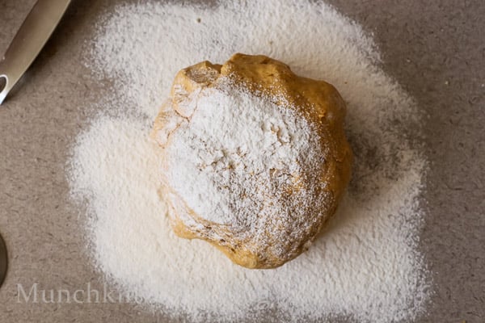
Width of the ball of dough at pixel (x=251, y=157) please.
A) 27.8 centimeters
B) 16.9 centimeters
B
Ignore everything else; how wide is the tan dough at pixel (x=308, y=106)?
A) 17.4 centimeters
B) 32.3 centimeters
A
